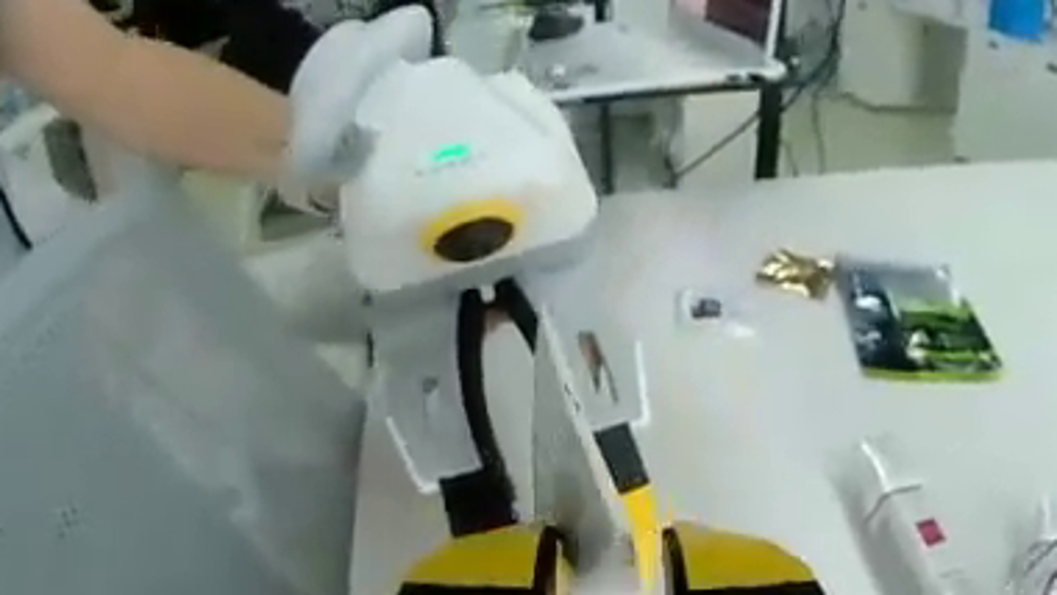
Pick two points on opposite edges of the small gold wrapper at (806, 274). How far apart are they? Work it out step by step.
Physical span: about 6.1 cm
Edge pixels: (763, 262), (830, 282)
Span in the image = sqrt((830 - 763)^2 + (282 - 262)^2) = 70 px
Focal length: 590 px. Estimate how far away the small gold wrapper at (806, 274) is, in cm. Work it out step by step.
Distance from the camera = focal length * physical span / span in the image = 590 * 6.1 / 70 = 51.4 cm
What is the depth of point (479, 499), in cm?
17.5
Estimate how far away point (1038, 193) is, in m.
0.650
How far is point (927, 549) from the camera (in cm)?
22.8
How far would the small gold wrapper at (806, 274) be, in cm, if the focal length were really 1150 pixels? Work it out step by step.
Distance from the camera = focal length * physical span / span in the image = 1150 * 6.1 / 70 = 100.2 cm
